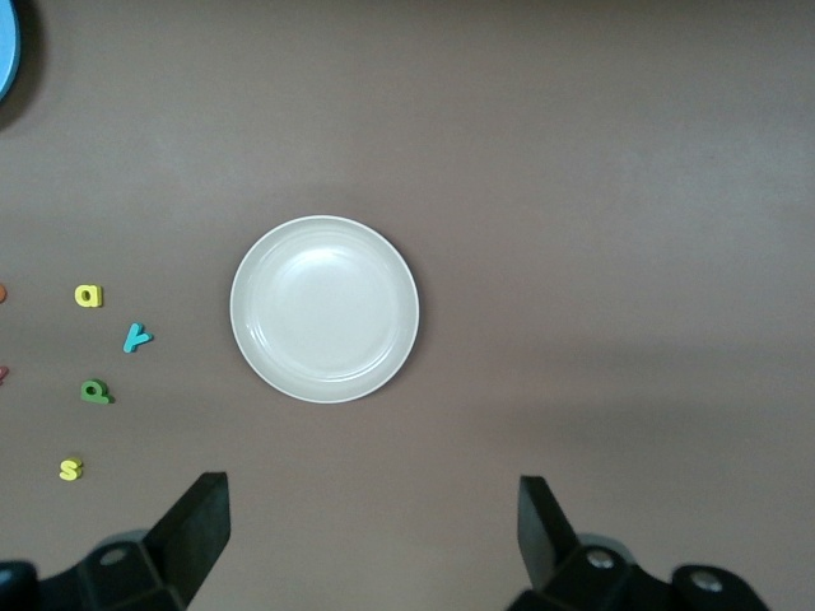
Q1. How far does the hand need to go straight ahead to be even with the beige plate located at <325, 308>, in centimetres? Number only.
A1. 37.3

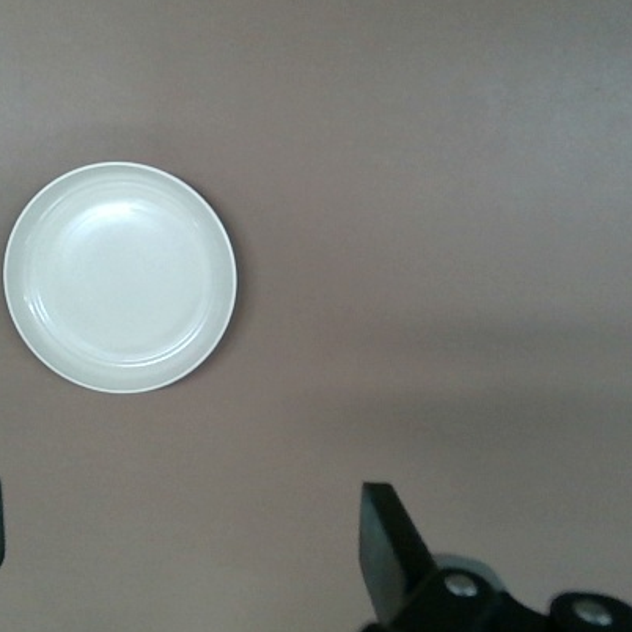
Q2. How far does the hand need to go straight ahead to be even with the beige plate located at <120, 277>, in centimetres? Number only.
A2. 37.4

